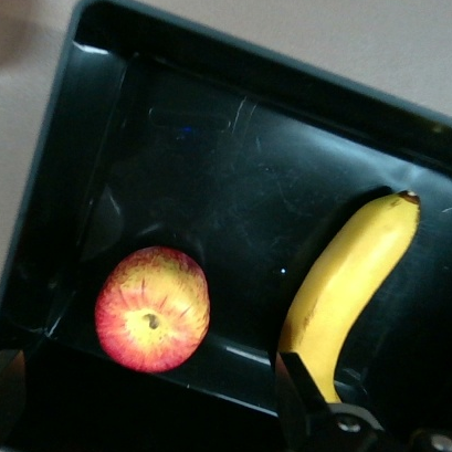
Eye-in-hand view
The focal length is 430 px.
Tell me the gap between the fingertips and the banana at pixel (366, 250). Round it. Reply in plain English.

It's 7 inches.

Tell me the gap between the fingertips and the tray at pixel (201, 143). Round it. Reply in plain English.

It's 7 inches.

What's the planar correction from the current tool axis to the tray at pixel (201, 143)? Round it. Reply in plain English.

Move 1 inch right and 4 inches up.

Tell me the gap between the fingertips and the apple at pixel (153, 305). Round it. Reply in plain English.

It's 3 inches.

